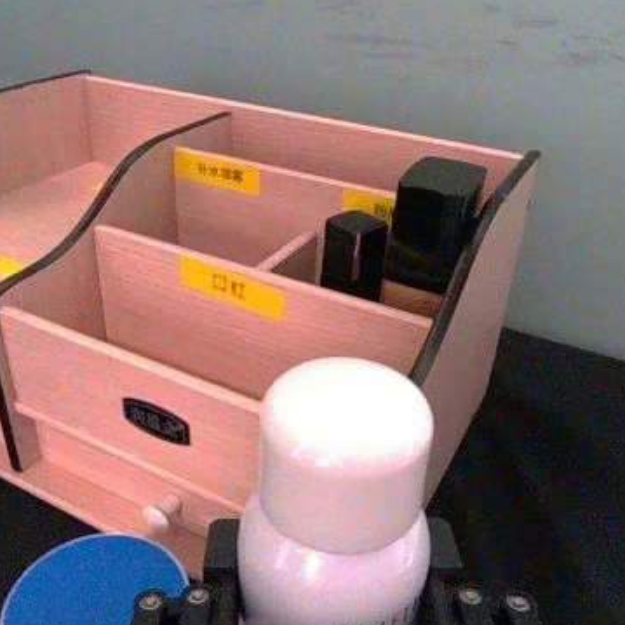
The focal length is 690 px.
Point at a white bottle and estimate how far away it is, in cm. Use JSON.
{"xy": [333, 533], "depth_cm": 12.4}
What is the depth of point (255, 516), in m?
0.14
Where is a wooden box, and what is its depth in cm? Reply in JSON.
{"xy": [89, 268], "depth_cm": 30.9}
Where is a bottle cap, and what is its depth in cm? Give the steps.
Pixel: (345, 420)
Edges: (344, 552), (348, 359)
Size in the image = √((348 − 344)² + (552 − 359)²) = 193 px
True size ≈ 3.6 cm
Distance from the camera = focal length × true size ÷ size in the image = 690 × 3.6 ÷ 193 = 12.9 cm
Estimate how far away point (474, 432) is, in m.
0.35
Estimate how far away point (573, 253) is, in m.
0.42
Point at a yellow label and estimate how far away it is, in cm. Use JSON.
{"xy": [215, 281], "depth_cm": 28.1}
